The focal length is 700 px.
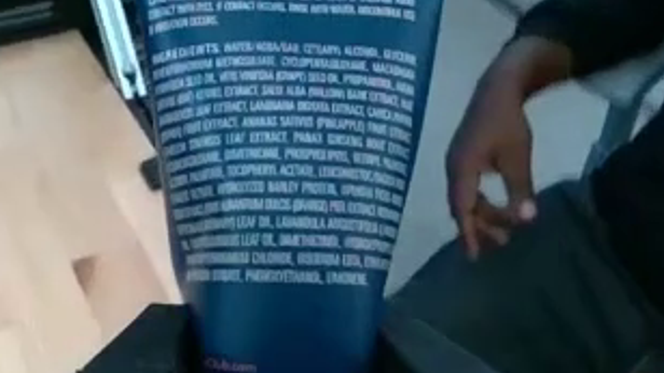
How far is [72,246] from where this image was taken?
1.426ft

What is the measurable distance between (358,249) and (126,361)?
32mm

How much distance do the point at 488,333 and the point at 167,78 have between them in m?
0.680

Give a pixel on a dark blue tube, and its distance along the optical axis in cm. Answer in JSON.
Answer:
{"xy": [285, 212], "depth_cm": 8.8}

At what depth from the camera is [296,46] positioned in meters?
0.091

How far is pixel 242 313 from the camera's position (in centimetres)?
8.6

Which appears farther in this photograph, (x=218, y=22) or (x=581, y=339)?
(x=581, y=339)

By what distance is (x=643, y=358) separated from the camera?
2.254ft

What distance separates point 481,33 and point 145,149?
1.970 meters

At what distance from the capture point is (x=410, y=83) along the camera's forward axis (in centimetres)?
9.4

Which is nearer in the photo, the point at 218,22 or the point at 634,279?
the point at 218,22

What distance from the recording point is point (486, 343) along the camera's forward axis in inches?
28.59

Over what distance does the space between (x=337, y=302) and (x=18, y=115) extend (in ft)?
1.635

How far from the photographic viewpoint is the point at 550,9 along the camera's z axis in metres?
0.759

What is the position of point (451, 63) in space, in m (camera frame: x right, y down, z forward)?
(0.343, -0.366, 2.181)

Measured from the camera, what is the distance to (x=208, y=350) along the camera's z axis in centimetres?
8.6

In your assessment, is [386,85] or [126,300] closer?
[386,85]

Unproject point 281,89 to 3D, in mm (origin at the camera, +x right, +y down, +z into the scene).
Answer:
(-7, -12, 90)
